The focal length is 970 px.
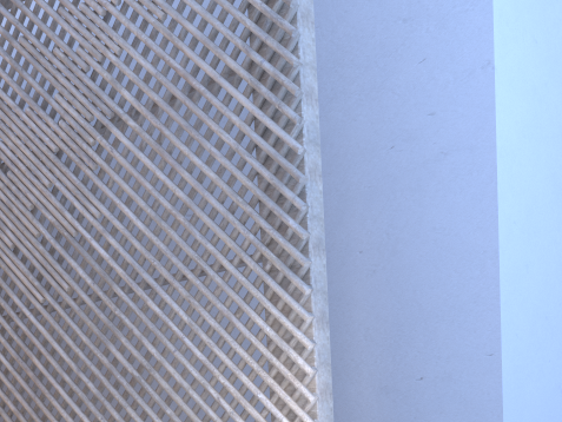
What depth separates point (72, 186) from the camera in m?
5.15

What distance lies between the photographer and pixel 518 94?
521cm

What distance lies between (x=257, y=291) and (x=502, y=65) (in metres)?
1.57

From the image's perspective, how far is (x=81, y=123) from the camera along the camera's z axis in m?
5.16

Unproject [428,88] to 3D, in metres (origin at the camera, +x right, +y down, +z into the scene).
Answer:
(0.68, -0.51, 5.28)

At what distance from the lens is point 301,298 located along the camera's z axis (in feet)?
14.3

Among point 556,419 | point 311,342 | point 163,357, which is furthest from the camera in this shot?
point 556,419

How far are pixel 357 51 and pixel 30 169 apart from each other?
1.74 metres

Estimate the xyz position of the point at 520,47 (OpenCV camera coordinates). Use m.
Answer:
(1.08, -0.67, 5.28)

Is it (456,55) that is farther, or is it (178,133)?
(456,55)

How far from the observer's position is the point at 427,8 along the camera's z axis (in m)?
5.35

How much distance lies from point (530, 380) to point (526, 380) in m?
0.05

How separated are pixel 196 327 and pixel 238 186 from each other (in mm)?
1559

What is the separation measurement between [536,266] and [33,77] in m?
2.70

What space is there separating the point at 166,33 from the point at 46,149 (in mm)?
875

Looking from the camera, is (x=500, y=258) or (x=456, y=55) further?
(x=456, y=55)

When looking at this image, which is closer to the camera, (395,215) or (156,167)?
(156,167)

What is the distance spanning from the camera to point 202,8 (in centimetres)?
481

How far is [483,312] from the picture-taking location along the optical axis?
4.87 metres

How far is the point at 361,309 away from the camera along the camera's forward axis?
5.33 m

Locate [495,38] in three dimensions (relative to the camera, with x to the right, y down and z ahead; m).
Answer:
(0.93, -0.68, 5.10)

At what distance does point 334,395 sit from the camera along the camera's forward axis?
5354 millimetres

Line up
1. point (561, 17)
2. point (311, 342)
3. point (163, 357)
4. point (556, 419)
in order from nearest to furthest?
point (311, 342) < point (163, 357) < point (556, 419) < point (561, 17)
